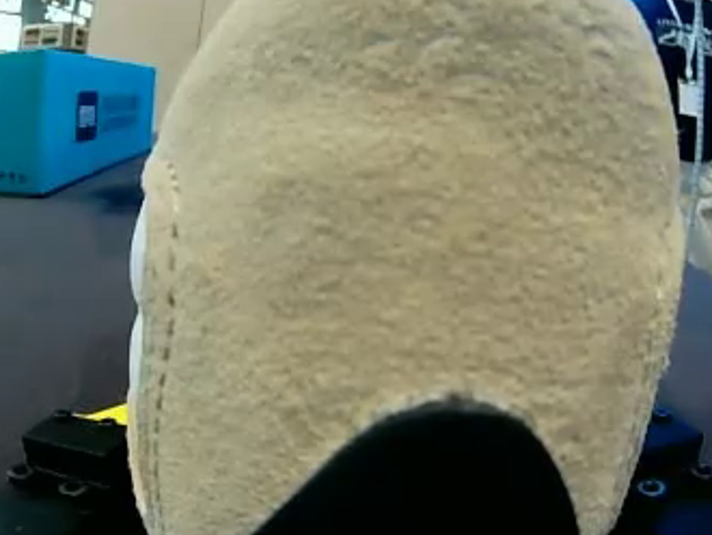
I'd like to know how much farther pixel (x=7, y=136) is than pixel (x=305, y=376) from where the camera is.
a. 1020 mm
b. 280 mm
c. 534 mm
b
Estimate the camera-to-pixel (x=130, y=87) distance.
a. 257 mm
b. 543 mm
b
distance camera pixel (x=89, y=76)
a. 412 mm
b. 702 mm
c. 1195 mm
a
